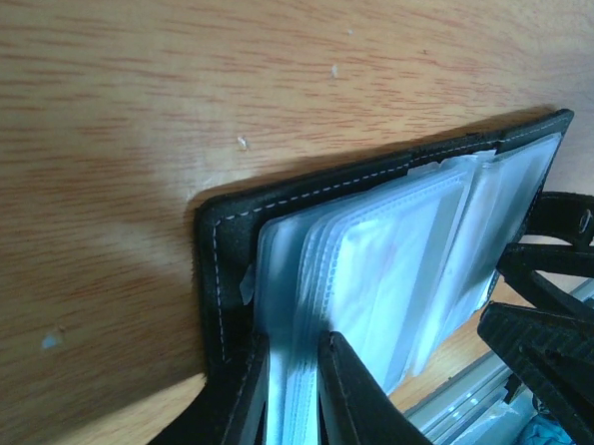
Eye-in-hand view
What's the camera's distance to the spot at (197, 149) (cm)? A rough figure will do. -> 7 cm
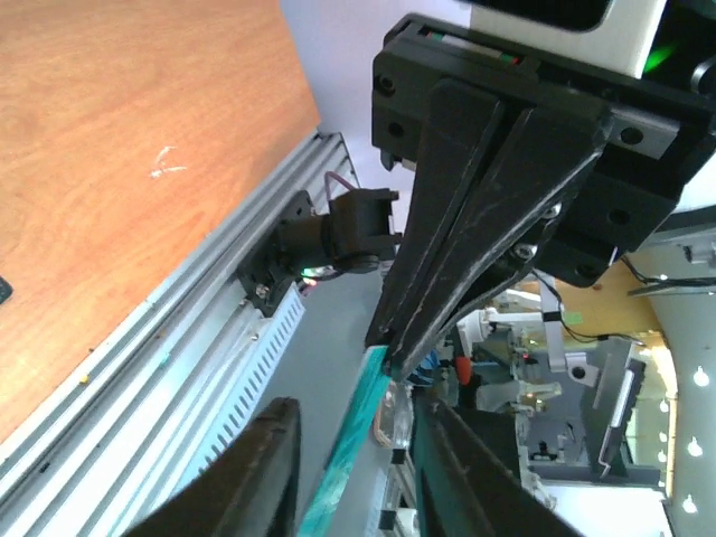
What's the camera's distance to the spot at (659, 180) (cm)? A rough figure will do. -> 13 cm
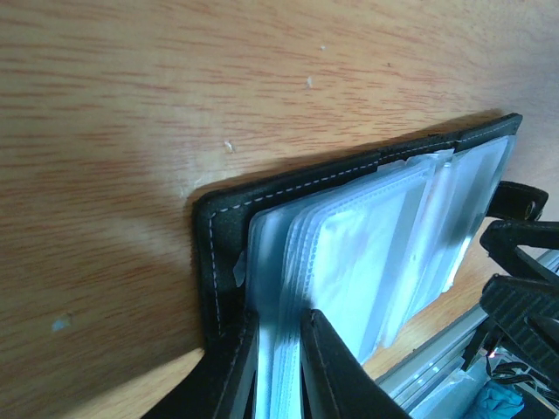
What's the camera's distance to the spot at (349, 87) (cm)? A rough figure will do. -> 8 cm
